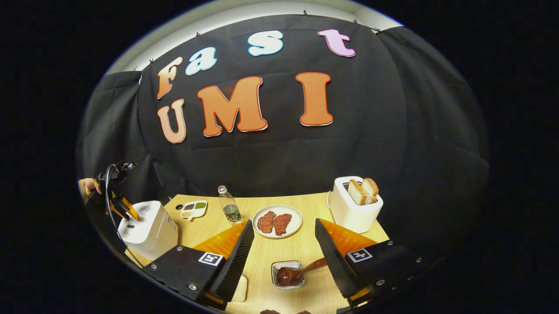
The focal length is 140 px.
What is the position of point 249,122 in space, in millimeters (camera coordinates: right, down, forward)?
(-152, -210, 653)

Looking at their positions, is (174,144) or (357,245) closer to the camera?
(357,245)

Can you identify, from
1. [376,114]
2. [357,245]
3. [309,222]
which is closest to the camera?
[357,245]

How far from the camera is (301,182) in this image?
773 millimetres

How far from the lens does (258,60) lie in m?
0.53

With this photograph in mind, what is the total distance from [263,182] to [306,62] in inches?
30.86

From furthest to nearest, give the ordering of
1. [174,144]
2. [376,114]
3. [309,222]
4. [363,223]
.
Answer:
[174,144]
[376,114]
[309,222]
[363,223]

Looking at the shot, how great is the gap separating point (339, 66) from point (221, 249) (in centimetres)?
84.9

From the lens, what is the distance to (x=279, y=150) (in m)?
0.71

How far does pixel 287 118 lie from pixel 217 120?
36.9cm

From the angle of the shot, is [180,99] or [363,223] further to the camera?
[180,99]

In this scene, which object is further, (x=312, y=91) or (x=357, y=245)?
(x=312, y=91)

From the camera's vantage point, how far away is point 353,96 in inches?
22.66

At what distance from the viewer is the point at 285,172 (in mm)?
755

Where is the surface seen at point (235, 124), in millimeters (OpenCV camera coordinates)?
(-226, -206, 663)

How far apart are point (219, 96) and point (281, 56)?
0.40 metres

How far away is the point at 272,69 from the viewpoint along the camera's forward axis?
547 millimetres

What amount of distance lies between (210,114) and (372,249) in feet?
2.64

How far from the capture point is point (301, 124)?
0.65m

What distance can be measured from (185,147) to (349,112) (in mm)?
987

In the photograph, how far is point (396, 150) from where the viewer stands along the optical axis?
63.7cm

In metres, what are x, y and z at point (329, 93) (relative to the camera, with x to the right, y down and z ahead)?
(0.240, -0.374, 0.582)

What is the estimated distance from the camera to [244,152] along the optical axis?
727 mm
